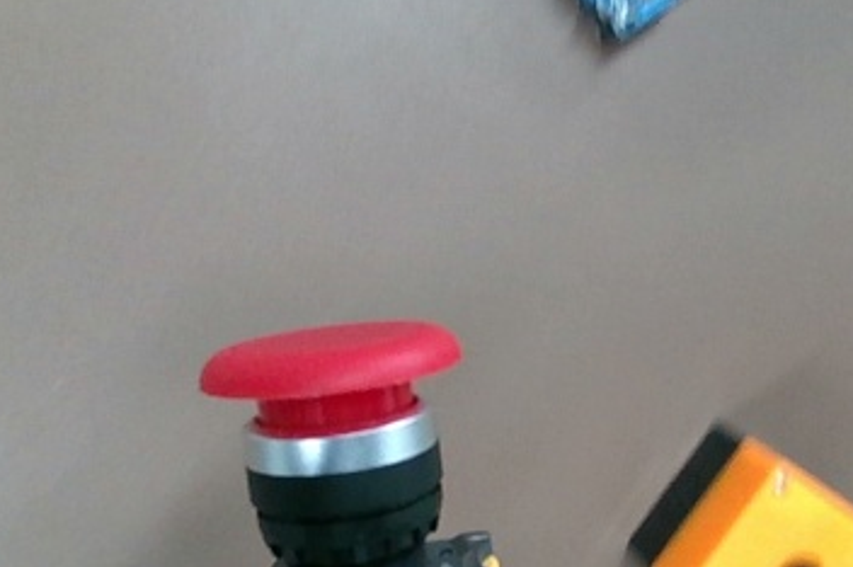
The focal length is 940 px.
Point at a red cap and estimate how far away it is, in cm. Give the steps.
Position in the image: (335, 379)
Opposite edges: (213, 395), (451, 365)
Size in pixels = sqrt((451 - 213)**2 + (395 - 365)**2) = 240 px
Real size ~ 3.7 cm
Distance from the camera = focal length * real size / size in pixels = 940 * 3.7 / 240 = 14.5 cm
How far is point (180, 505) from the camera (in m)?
0.404
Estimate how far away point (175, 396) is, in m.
0.395
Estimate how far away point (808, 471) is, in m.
0.434
